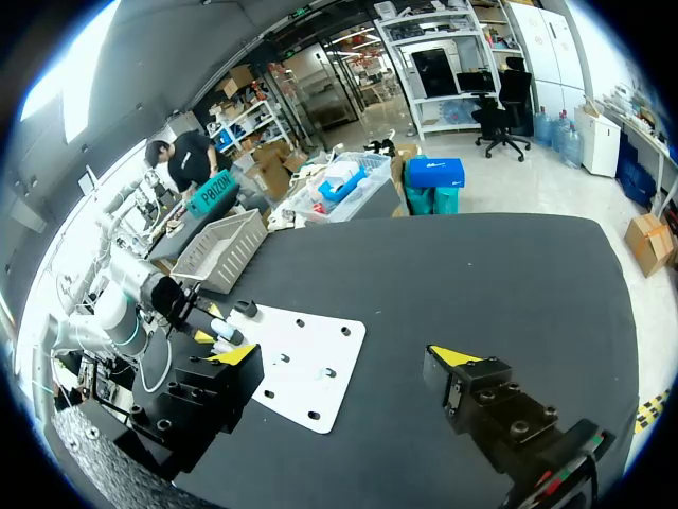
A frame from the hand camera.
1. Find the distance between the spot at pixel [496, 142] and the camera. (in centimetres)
Estimated at 167.4 centimetres.
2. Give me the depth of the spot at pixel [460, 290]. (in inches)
Maybe 10.8 inches.
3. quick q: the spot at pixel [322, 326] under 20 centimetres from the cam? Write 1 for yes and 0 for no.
0
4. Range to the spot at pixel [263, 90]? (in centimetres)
I'd estimate 245.1 centimetres.
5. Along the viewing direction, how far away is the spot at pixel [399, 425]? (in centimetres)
19.5 centimetres from the camera.
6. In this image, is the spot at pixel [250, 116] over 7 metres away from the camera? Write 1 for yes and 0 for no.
0
